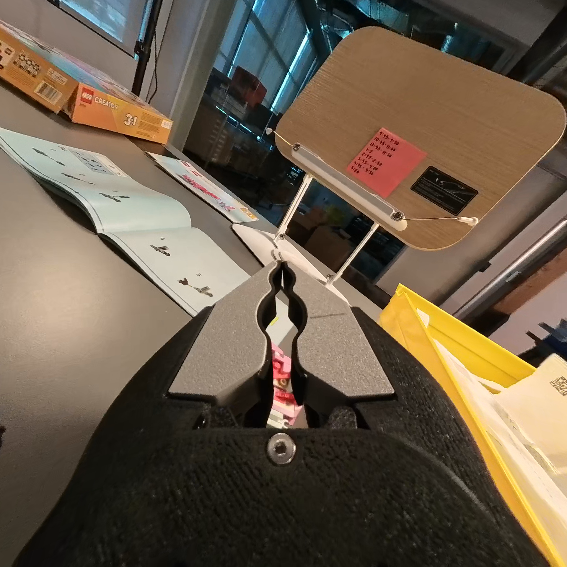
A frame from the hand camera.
[request] I'm trying to figure out how much farther back the yellow plastic bin at pixel (467, 350) is than the desk at pixel (61, 306). Any idea? (Unit: m) Number only.
[reply] 0.164
[request] how far between the open booklet at pixel (128, 211) and the desk at pixel (61, 306)
(Unit: m) Number only.
[reply] 0.140
[request] How far does the open booklet at pixel (128, 211) lie from the point of view of this shot? (Unit: m) Number only.
[reply] 0.255
[request] For this image, determine the depth of the surface at (238, 71). (Unit: m) Number only.
[reply] 3.383
[request] Quick one: depth of the surface at (93, 279)? (Unit: m) Number only.
[reply] 0.182
